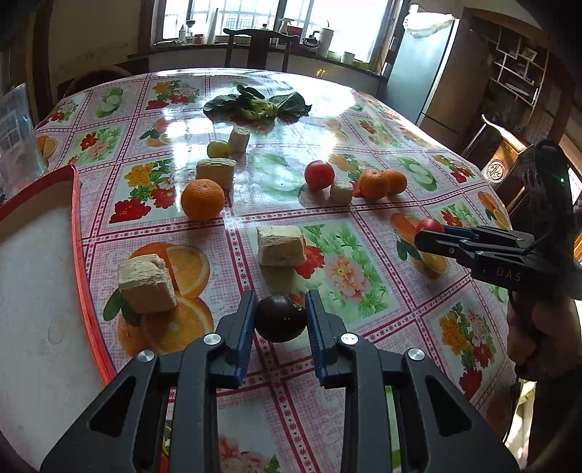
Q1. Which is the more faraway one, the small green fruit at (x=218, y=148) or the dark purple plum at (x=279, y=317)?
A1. the small green fruit

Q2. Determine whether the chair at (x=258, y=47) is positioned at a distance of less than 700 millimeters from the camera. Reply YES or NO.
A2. NO

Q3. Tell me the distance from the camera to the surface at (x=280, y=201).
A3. around 208 millimeters

